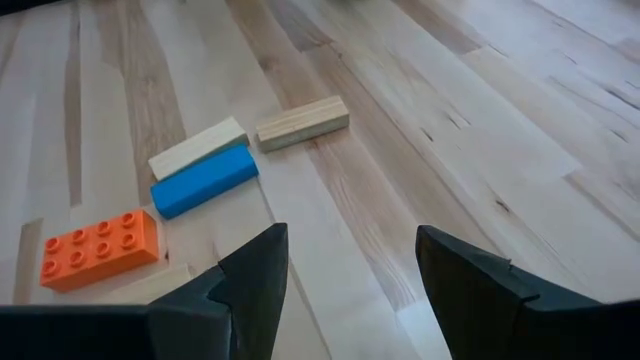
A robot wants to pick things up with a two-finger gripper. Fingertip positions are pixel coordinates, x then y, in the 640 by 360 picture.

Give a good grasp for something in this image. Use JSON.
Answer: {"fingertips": [[190, 135], [241, 201]]}

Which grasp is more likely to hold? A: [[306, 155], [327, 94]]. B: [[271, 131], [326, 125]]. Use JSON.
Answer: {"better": "A", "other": "too_narrow"}

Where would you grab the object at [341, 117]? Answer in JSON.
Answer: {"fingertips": [[298, 105], [305, 153]]}

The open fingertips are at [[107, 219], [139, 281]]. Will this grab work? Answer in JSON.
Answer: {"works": true}

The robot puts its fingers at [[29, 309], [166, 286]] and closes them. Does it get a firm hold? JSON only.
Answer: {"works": false, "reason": "slips"}

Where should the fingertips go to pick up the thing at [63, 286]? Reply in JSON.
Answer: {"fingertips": [[119, 207], [131, 295]]}

